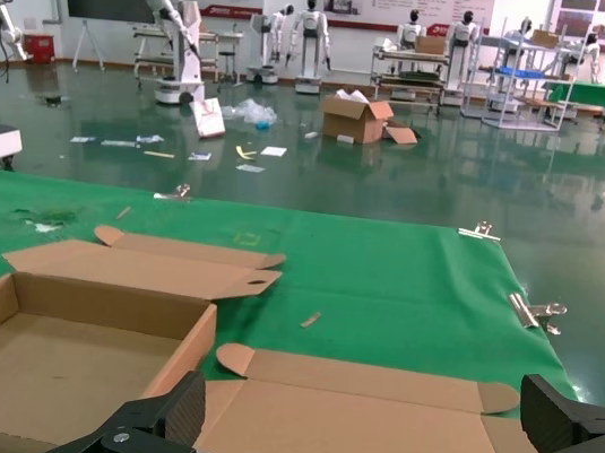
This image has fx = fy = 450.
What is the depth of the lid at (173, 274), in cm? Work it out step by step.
Real size: about 32.3 cm
Edge pixels: (14, 251), (266, 288)
Size in pixels = sqrt((266 - 14)^2 + (288 - 251)^2) = 255 px
Distance from the camera = focal length * real size / size in pixels = 450 * 32.3 / 255 = 57.0 cm
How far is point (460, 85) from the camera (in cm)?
645.7
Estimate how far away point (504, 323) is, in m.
0.575
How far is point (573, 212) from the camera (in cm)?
325.6
